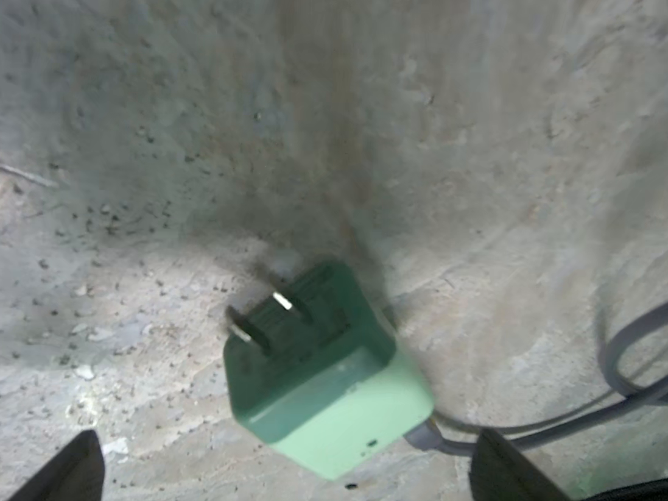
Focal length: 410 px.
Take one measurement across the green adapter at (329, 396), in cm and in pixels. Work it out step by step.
Real size: about 4.8 cm
Opposite edges: (263, 302), (371, 455)
Apparent size = sqrt((371 - 263)^2 + (455 - 302)^2) = 187 px
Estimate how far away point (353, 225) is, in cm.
11.0
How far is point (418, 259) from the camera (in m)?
0.121
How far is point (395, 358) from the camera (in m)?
0.097
